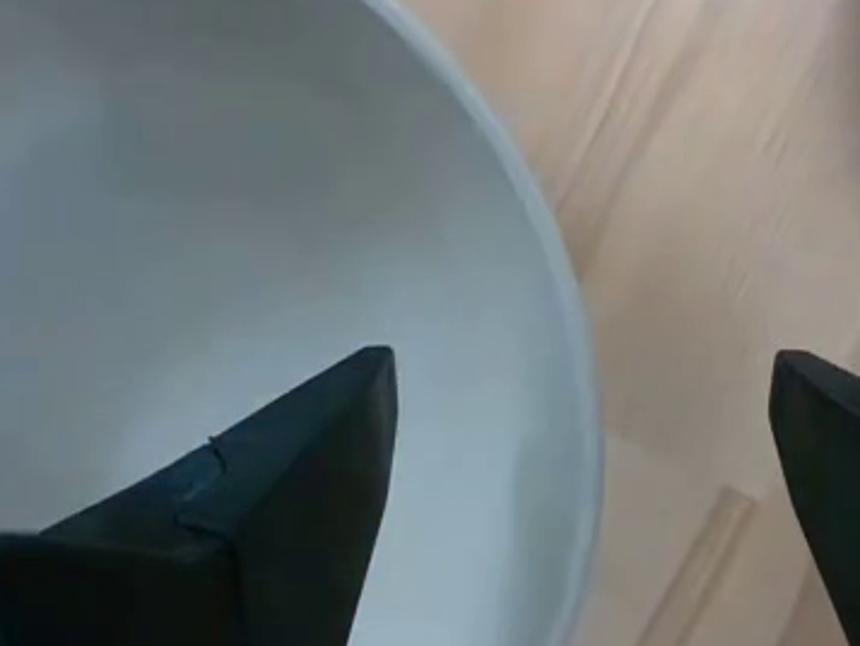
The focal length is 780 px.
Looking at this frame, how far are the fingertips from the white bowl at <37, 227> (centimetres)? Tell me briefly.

About 13.1 cm.

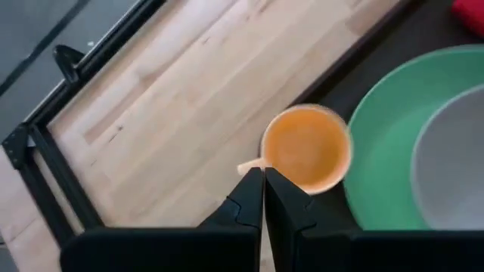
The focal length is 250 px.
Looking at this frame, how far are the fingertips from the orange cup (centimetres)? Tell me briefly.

About 16.0 cm.

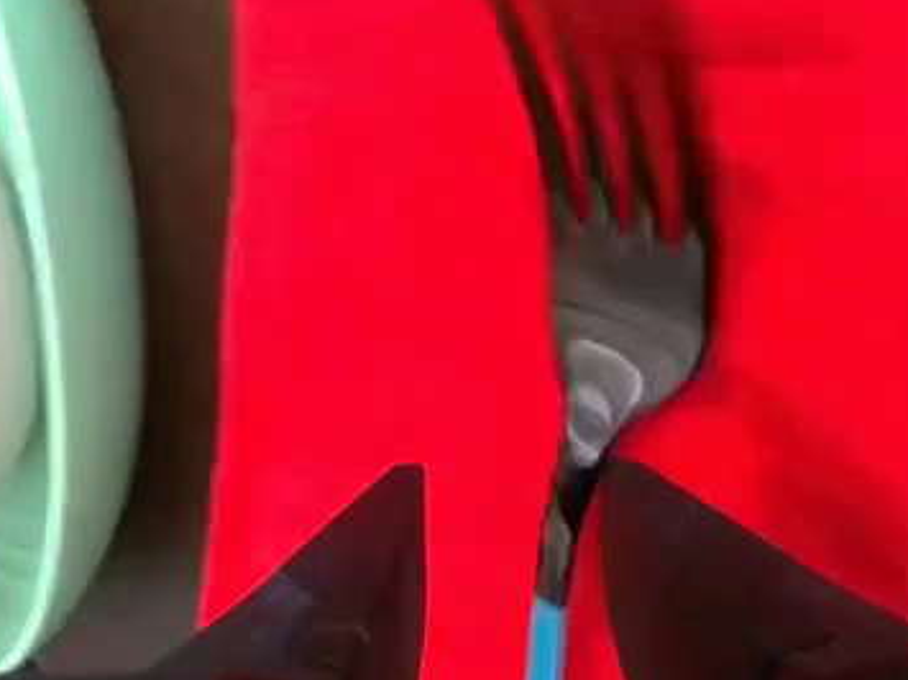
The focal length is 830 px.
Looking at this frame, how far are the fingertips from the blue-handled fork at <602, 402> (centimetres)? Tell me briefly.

About 1.8 cm.

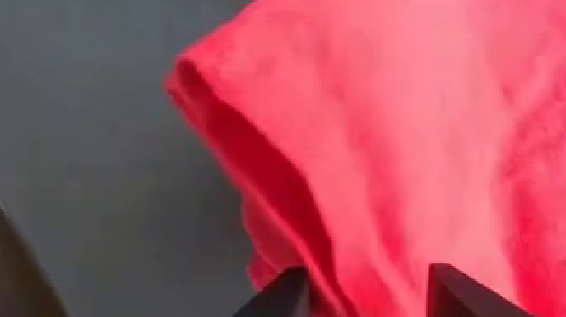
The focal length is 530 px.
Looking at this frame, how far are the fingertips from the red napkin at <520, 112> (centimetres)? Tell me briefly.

About 6.5 cm.

